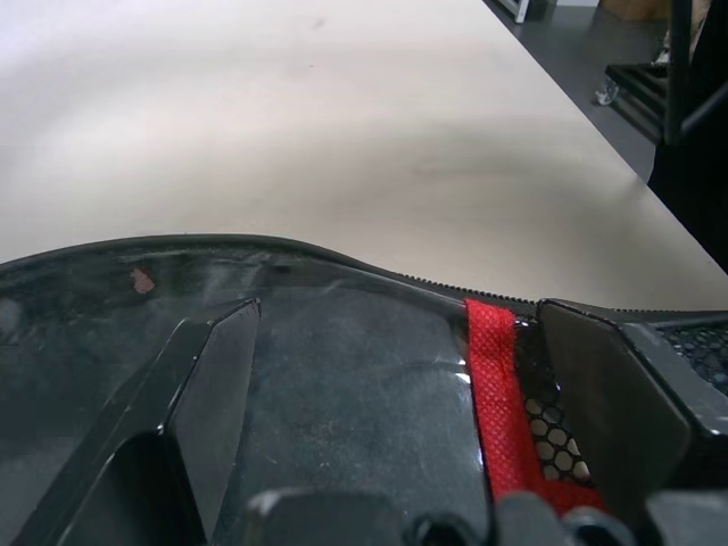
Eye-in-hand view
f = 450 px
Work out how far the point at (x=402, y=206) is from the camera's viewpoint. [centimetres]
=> around 18.0 cm
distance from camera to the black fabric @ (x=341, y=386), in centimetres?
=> around 10.8 cm
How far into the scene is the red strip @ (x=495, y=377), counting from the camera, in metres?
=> around 0.107 m
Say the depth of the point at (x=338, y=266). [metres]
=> around 0.132 m
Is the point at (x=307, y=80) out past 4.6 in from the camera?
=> yes
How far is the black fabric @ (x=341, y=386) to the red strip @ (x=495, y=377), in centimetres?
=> around 3.7 cm
